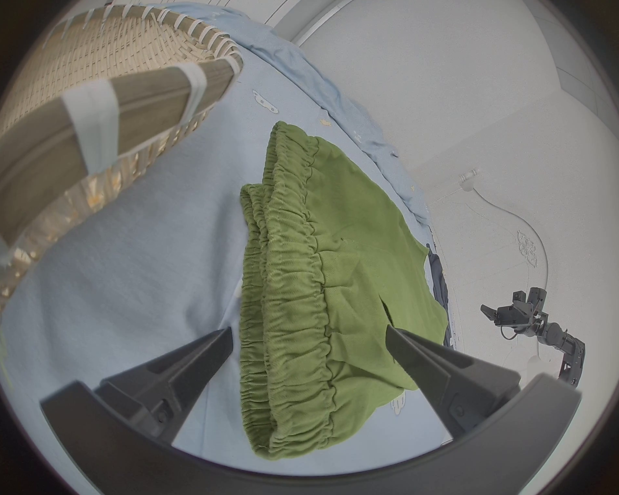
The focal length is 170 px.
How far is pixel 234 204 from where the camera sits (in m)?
0.11

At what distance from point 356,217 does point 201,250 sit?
14.0cm

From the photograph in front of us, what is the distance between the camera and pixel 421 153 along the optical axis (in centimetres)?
135.1

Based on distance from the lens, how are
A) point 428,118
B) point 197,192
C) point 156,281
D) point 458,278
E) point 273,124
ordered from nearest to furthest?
point 156,281 < point 197,192 < point 273,124 < point 458,278 < point 428,118

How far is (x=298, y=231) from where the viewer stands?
8.9 cm

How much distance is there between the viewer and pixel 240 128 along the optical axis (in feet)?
0.45

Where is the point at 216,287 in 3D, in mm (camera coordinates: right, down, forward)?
(-49, 21, 80)

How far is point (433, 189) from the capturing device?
45.41 inches

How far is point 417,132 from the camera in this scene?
1.19m

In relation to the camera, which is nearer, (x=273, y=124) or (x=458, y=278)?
(x=273, y=124)

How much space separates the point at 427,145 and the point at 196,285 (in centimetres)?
197.0

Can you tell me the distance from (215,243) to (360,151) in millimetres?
504

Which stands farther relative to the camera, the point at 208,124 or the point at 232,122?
the point at 232,122

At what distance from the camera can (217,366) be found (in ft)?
0.21

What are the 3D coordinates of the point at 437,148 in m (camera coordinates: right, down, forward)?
(1.272, -0.980, 1.267)

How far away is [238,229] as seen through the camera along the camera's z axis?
0.333 feet

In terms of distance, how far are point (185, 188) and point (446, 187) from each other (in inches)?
61.90

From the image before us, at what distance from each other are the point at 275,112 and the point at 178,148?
17.4 centimetres

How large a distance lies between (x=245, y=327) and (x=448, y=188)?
1.55m

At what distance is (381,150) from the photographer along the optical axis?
52.0 centimetres

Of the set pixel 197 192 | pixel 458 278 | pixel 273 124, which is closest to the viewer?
pixel 197 192

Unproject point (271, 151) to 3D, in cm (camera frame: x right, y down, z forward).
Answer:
(-2.4, -6.1, 9.7)

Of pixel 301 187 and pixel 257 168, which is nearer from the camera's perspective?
pixel 301 187
